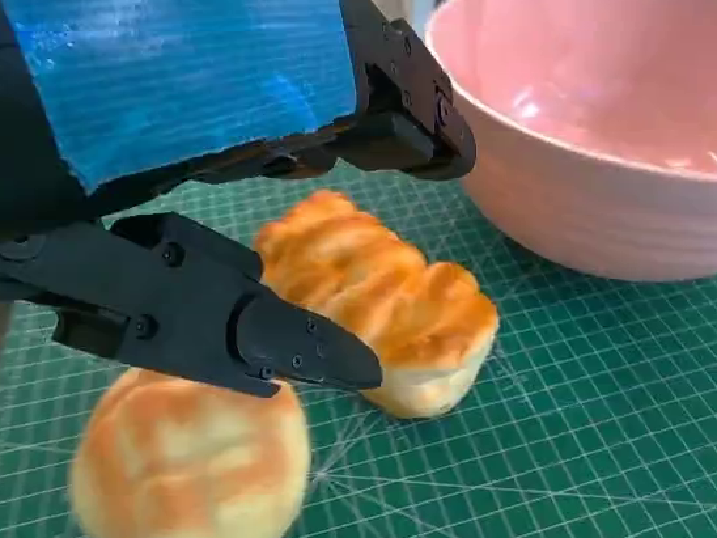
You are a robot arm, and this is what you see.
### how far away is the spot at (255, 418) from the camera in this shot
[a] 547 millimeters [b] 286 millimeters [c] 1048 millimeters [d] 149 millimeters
d

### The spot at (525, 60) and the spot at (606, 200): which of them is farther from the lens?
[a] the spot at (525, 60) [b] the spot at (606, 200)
a

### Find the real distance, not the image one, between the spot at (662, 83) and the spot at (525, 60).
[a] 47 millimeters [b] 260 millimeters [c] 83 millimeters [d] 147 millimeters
c

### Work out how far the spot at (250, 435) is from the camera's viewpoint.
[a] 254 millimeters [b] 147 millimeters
b

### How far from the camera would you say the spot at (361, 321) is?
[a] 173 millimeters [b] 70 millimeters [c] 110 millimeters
a

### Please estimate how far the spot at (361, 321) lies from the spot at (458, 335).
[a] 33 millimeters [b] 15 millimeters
a

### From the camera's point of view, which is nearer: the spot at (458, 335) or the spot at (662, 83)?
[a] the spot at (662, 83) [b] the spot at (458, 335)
b

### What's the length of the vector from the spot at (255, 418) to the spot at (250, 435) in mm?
5 millimeters

